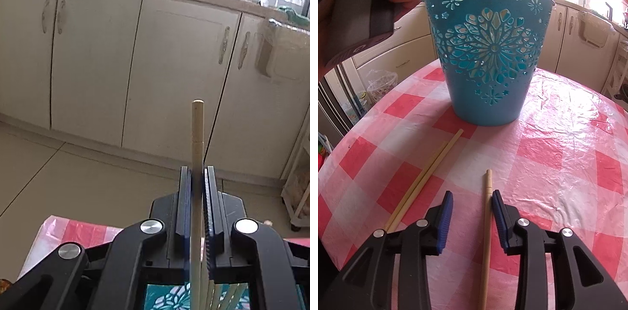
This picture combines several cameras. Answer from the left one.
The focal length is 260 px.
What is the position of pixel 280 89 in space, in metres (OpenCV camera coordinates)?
(0.485, -0.244, 0.918)

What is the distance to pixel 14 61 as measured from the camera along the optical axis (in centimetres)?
107.3

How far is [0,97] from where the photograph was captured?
1198mm

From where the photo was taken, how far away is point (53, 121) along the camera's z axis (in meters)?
1.204

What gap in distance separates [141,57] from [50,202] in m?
0.662

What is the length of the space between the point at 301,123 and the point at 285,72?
0.287 meters

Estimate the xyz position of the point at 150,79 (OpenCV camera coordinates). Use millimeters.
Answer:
(-21, -293, 1002)

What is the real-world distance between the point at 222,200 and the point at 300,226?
1056mm

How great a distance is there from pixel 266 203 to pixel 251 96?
481 mm

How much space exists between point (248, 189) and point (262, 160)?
15.1 centimetres

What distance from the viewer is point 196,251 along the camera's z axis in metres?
0.118

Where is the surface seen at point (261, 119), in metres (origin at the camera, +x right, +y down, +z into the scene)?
(0.429, -0.136, 0.998)

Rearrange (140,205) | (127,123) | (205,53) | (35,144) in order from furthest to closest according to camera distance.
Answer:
(35,144)
(127,123)
(140,205)
(205,53)

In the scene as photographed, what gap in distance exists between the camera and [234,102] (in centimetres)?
98.2

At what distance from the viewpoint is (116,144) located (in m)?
1.197

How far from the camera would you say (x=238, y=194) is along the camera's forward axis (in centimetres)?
112.9

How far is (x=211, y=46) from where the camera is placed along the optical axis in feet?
2.925

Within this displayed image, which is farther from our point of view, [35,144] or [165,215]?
[35,144]

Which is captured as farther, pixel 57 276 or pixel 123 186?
pixel 123 186

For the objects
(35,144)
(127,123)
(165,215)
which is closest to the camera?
(165,215)

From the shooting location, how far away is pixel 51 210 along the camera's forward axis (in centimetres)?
92.2

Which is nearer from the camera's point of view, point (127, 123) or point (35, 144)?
point (127, 123)

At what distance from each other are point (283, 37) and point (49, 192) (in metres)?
1.021
